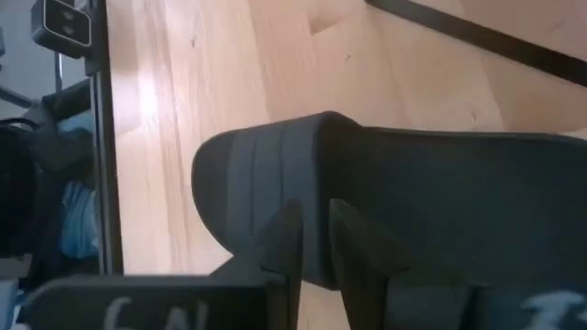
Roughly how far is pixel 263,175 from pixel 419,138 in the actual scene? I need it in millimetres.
Roughly 89 mm in a straight line.
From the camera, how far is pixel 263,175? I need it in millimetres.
About 157 mm.
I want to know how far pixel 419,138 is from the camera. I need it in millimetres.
I'd say 166 mm.
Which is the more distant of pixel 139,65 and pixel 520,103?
Pixel 139,65.
